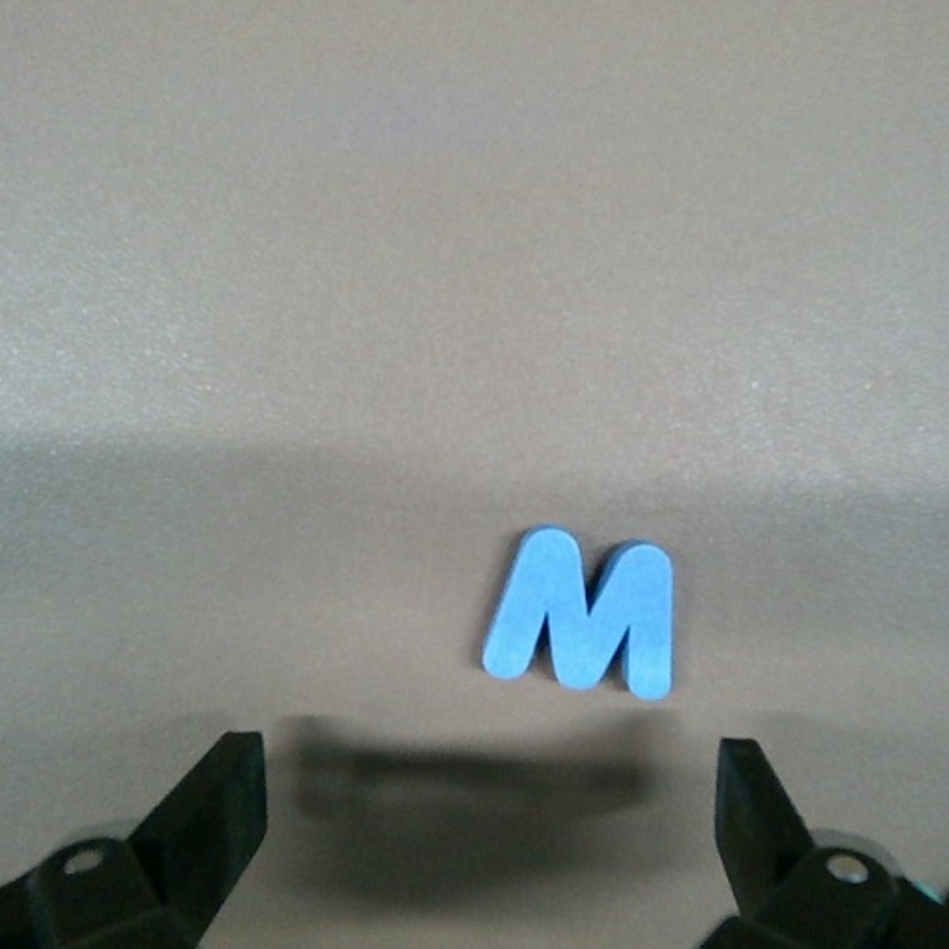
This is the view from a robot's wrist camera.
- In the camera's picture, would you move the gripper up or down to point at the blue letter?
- Up
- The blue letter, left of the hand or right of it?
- Right
